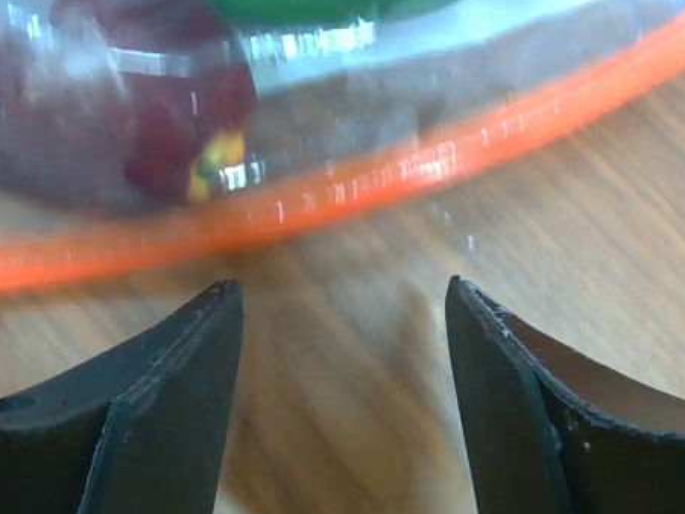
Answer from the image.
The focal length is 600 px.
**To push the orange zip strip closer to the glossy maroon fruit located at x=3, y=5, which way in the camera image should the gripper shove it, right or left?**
left

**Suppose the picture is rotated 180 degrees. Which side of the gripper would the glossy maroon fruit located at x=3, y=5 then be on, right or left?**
right

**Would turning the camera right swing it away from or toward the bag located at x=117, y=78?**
away from

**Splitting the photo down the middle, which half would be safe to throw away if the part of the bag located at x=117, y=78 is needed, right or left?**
right

